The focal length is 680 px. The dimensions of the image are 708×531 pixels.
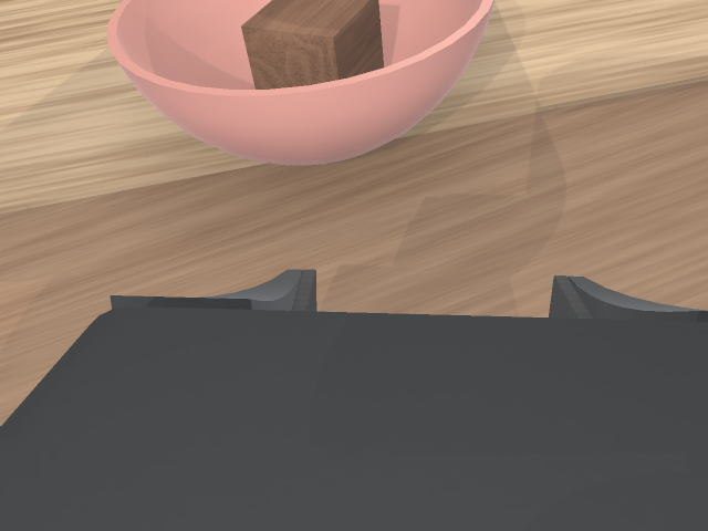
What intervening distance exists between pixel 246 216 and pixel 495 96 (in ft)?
0.330

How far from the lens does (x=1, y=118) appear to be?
0.883ft

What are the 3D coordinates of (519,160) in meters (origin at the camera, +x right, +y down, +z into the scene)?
(0.053, -0.034, 0.218)

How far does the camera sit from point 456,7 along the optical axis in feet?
0.759

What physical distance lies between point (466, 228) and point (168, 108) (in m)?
0.091

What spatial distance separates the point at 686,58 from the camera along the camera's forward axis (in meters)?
0.248

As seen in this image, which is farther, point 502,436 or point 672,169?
point 672,169

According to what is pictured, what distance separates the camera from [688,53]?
250mm

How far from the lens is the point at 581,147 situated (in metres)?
0.219

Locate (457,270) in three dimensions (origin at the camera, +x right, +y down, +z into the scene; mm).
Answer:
(28, 1, 186)

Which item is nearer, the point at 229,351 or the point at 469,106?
the point at 229,351

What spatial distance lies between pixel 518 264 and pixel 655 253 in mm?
37

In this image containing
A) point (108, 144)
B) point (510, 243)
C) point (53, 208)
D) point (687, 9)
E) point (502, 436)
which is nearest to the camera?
point (502, 436)

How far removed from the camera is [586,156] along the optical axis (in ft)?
0.708

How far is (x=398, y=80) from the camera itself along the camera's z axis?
0.176 meters

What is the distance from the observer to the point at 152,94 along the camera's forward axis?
0.189 metres

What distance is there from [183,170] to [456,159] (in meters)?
0.092
